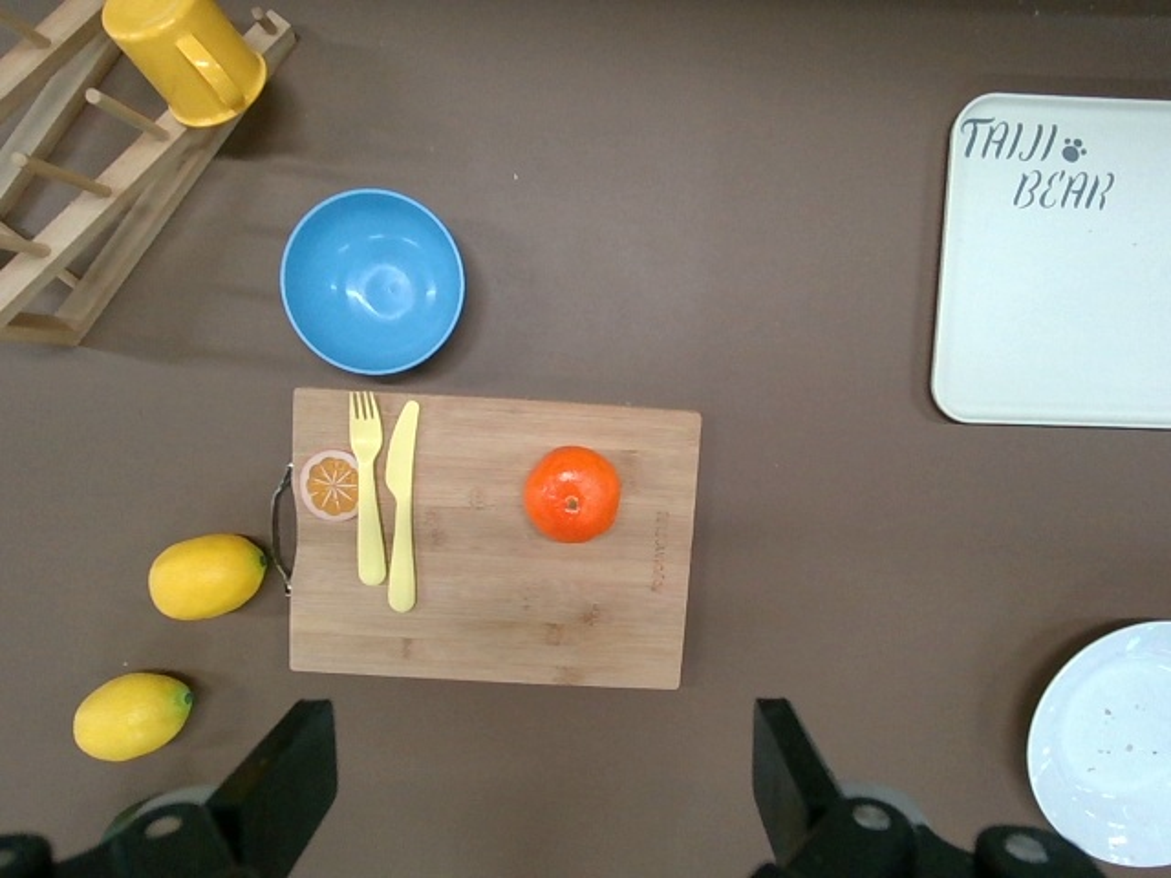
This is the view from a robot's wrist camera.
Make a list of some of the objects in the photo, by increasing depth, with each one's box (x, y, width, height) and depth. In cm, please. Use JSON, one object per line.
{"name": "yellow mug", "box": [102, 0, 165, 128], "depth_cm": 45.5}
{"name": "orange tomato", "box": [523, 446, 99, 97], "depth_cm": 52.5}
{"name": "yellow lemon", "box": [148, 534, 119, 86], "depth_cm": 54.1}
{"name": "yellow lemon", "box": [73, 673, 121, 88], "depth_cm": 54.5}
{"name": "wooden mug rack", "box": [0, 0, 296, 346], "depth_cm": 56.0}
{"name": "blue bowl", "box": [280, 188, 185, 187], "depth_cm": 56.2}
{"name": "yellow fork", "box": [349, 391, 37, 194], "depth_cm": 56.6}
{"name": "orange slice", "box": [300, 450, 59, 71], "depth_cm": 57.2}
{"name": "yellow knife", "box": [386, 401, 33, 212], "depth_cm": 57.2}
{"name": "wooden cutting board", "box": [291, 388, 410, 302], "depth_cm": 59.1}
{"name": "white tray", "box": [931, 93, 240, 335], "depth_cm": 59.5}
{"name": "white plate", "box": [1026, 622, 145, 245], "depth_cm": 62.2}

